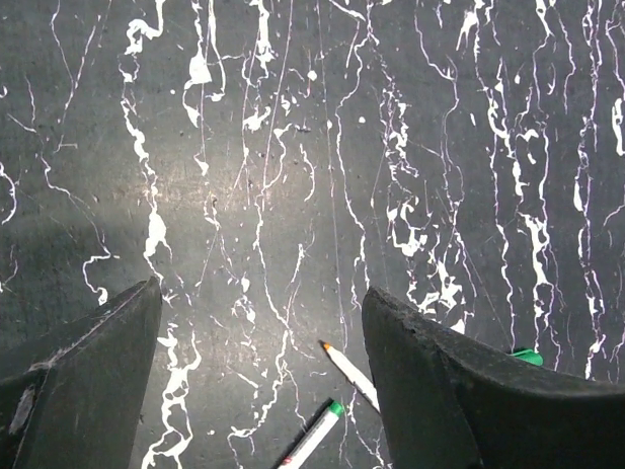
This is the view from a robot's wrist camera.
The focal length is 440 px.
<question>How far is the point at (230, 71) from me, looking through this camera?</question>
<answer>About 28.5 centimeters</answer>
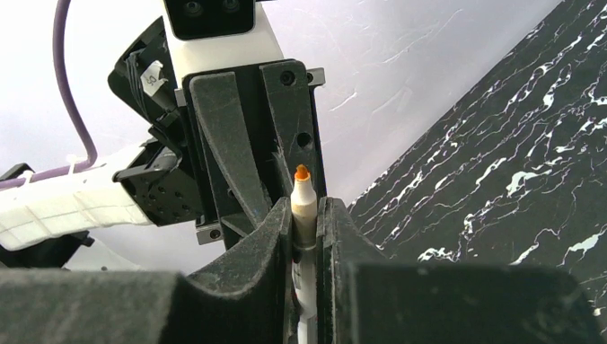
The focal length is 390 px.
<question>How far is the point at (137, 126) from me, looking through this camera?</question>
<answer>About 69.2 centimeters</answer>
